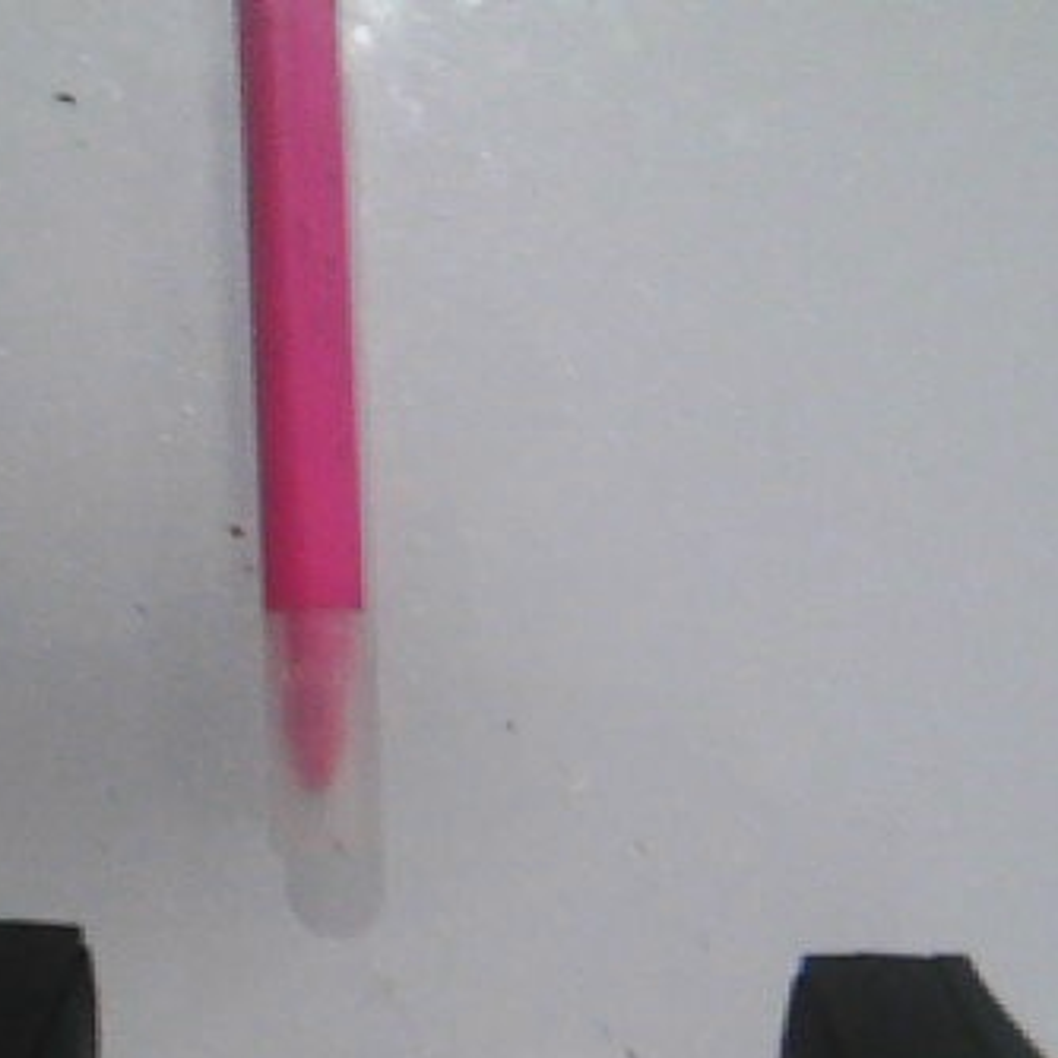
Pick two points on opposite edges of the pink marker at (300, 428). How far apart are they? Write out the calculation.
True size ≈ 1.5 cm
Opposite edges: (260, 430), (355, 426)
Size in the image = √((355 - 260)² + (430 - 426)²) = 95 px
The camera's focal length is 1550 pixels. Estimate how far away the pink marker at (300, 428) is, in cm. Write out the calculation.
Depth = focal length × true size / size in the image = 1550 × 1.5 / 95 = 24.5 cm
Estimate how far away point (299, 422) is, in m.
0.238
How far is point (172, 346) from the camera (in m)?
0.243
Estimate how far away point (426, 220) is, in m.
0.243
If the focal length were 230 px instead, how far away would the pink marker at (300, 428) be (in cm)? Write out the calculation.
Depth = focal length × true size / size in the image = 230 × 1.5 / 95 = 3.6 cm
